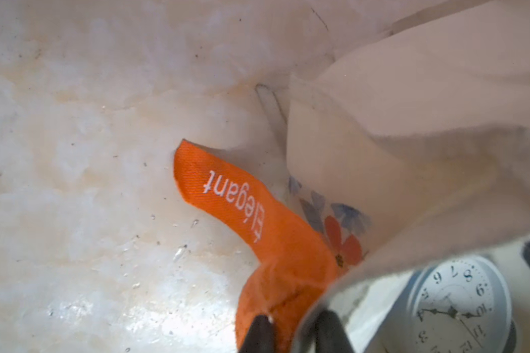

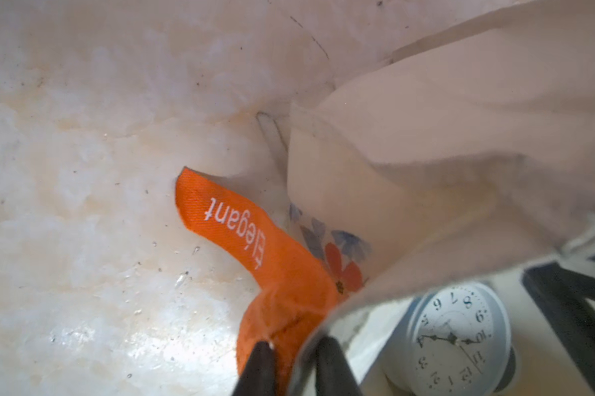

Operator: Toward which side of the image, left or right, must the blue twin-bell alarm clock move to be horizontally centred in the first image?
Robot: left
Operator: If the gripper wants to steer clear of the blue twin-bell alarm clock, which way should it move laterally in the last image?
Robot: left
